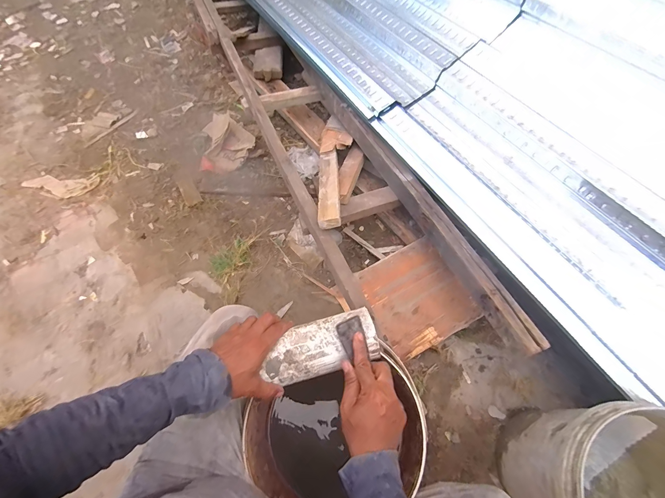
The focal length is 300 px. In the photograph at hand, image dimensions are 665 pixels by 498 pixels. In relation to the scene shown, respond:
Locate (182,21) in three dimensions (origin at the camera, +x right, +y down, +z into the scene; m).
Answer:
(-0.899, -1.369, 1.795)

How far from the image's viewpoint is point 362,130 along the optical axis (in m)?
1.01

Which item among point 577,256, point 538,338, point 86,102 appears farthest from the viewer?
point 86,102

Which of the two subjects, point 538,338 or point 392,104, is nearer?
point 538,338

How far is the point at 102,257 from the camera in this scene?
3.296 ft

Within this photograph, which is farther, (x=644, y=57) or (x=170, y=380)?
(x=644, y=57)

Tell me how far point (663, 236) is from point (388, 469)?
2.505 ft

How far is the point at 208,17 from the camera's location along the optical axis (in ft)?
4.39

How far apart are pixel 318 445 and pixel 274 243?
0.62 metres

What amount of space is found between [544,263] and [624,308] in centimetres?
17.9

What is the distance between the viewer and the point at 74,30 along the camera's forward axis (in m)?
1.72

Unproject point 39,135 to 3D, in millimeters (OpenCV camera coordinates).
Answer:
(-1265, -491, 1292)

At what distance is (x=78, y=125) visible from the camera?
4.366 feet

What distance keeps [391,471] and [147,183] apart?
4.114 ft

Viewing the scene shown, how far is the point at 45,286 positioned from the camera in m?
0.95

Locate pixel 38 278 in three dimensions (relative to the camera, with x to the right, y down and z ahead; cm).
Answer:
(-95.3, 9.5, 96.9)

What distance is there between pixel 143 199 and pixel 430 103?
1.09 metres

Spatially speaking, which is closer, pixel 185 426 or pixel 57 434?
pixel 57 434

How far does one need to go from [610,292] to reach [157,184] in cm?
145.7

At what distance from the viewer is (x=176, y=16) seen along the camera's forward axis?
1.80 m

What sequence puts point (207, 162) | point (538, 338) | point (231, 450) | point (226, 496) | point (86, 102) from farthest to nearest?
1. point (86, 102)
2. point (207, 162)
3. point (538, 338)
4. point (231, 450)
5. point (226, 496)

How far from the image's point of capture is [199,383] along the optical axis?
0.39 meters

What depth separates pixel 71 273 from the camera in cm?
97.4
